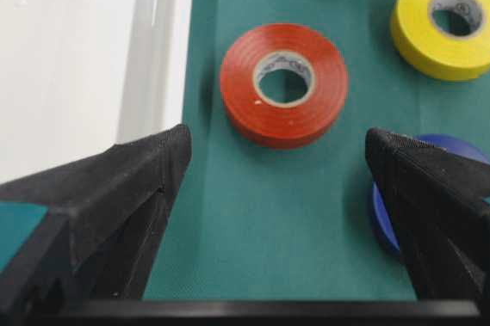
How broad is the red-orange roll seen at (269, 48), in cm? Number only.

7.3

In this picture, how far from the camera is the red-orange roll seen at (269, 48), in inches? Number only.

12.8

